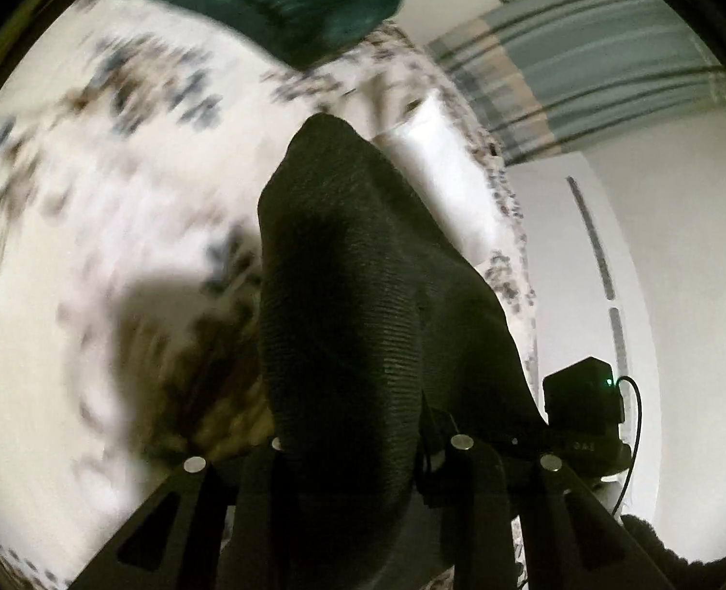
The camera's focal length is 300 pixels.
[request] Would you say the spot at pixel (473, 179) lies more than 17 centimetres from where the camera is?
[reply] Yes
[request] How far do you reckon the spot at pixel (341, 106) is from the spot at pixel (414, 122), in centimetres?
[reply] Estimated: 24.3 centimetres.
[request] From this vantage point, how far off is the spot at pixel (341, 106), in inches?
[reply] 16.3 inches from the camera.
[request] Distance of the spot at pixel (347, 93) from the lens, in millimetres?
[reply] I'd estimate 434 millimetres.
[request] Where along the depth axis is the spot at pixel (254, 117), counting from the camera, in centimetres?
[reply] The spot at pixel (254, 117) sits about 29.1 centimetres away.
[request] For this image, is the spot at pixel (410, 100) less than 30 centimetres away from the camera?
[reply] No
